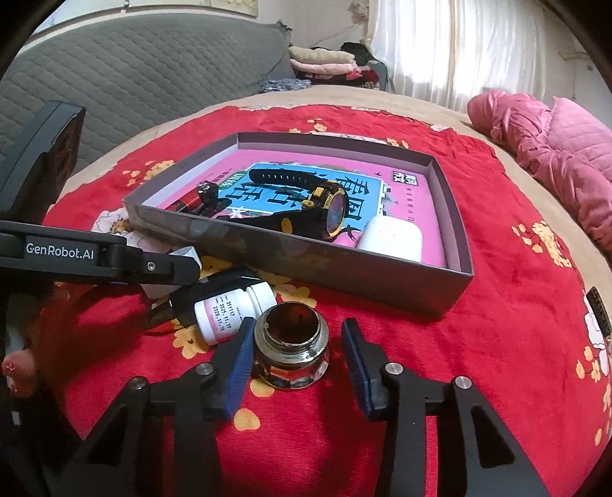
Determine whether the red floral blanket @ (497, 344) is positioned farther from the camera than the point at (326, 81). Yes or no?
no

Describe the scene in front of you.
You are looking at a bed covered with a red floral blanket, with a shallow grey box holding a watch and a few other small items. A white bottle and a shiny metal fitting sit in front of the box, near the dark gripper jaws. Behind are a grey quilted headboard, a stack of folded cloth, a bunched pink quilt and a bright window with sheer white curtains.

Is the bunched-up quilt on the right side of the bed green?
No, the bunched-up quilt on the right is pink.

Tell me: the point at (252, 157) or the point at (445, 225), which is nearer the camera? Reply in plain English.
Of the point at (252, 157) and the point at (445, 225), the one in front from the camera's view is the point at (445, 225).

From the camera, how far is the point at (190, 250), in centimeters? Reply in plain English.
The point at (190, 250) appears at a camera distance of 15.7 cm.

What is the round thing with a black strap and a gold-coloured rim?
A wristwatch.

